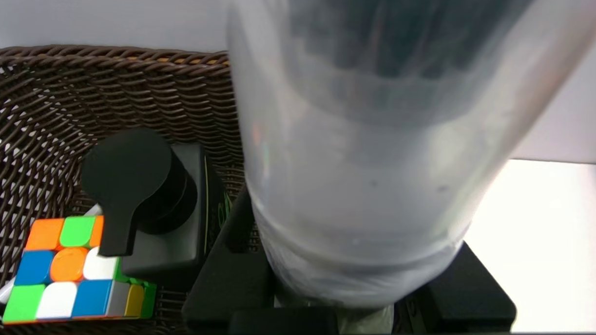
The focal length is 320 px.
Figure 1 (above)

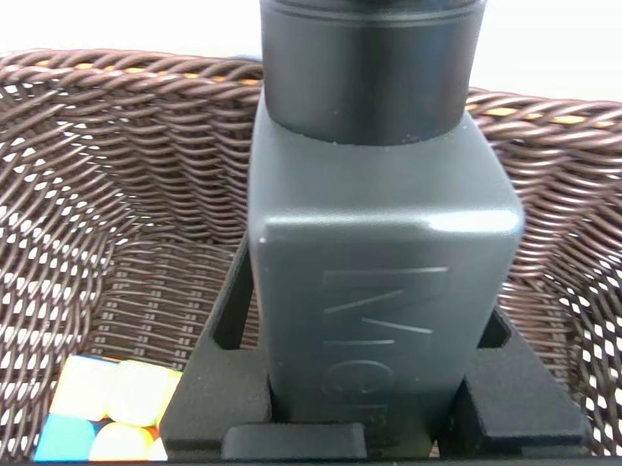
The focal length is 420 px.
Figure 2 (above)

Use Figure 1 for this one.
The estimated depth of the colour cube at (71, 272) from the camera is 6.8 in.
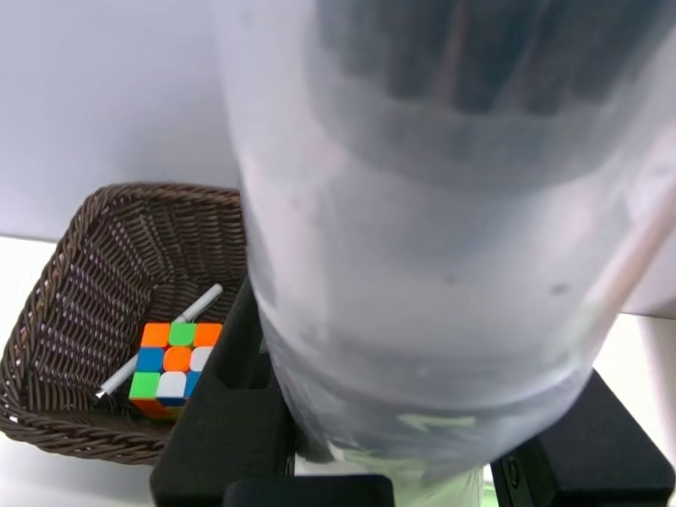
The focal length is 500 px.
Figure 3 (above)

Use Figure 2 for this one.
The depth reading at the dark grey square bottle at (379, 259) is 1.9 in.
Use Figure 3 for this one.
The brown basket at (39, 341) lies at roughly 12.8 in from the camera.
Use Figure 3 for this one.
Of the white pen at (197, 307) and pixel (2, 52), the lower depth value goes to pixel (2, 52).
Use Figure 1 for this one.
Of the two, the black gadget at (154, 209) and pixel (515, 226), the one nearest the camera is the black gadget at (154, 209).
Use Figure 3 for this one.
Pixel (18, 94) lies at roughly 13.7 in from the camera.
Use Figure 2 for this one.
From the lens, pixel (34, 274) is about 7.1 in away.
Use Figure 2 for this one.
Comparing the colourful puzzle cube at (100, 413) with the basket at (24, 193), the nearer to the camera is the colourful puzzle cube.
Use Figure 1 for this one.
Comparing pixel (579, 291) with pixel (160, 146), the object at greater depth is pixel (579, 291).
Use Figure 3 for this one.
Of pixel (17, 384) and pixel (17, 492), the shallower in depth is pixel (17, 384).
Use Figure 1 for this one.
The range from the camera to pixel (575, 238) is 9.5 in.
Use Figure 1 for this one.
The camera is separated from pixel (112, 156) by 4.5 in.
